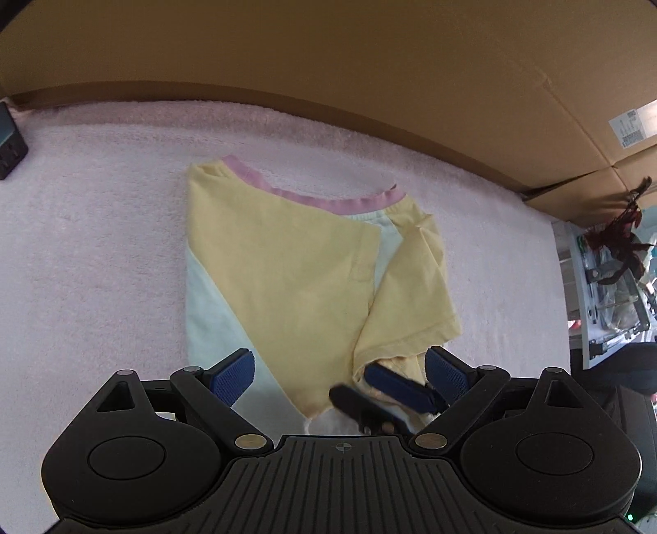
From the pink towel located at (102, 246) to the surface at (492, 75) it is 0.310 meters.
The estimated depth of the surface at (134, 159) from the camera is 0.186 meters.
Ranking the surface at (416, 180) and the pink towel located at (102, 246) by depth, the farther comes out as the surface at (416, 180).
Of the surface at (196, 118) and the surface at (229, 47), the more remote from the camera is the surface at (196, 118).
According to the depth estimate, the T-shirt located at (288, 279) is 0.216 meters from the camera.
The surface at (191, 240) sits 0.186 meters from the camera.
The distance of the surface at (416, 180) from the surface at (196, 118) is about 0.223 meters.
